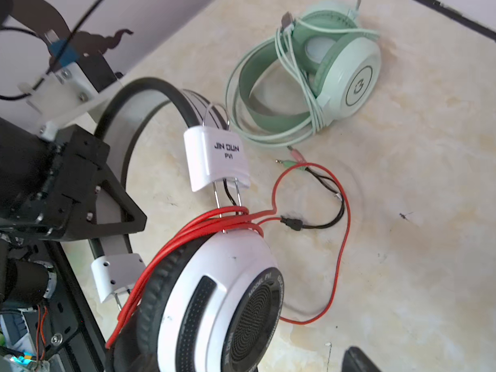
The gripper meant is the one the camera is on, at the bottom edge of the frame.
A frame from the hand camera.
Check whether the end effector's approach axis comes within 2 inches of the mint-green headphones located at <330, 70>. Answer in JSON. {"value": false}
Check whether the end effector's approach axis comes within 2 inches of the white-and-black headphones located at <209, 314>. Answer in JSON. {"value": true}
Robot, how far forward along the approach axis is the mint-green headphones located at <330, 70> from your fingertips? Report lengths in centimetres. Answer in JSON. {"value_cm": 31.7}
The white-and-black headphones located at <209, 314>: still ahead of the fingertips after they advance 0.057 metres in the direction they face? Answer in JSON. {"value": false}
